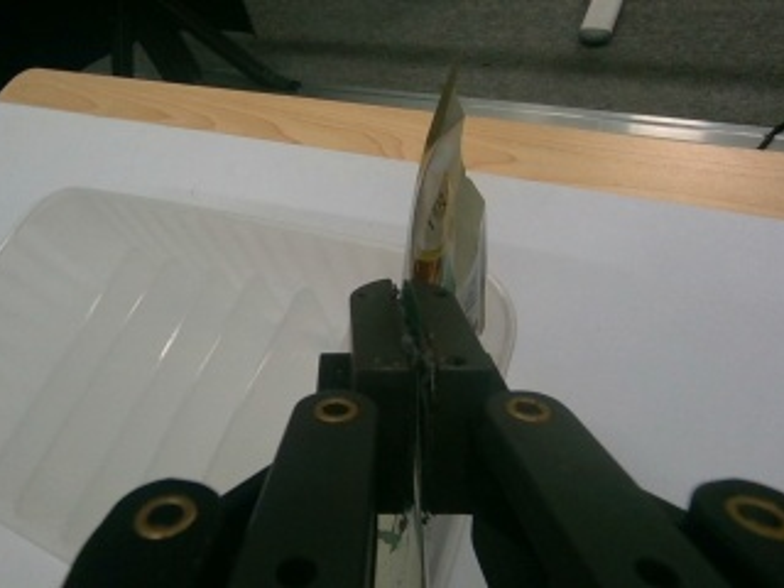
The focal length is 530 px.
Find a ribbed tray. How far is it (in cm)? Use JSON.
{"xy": [116, 331], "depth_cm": 25.9}
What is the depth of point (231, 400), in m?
0.25
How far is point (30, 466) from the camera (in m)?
0.23
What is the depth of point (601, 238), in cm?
27.3
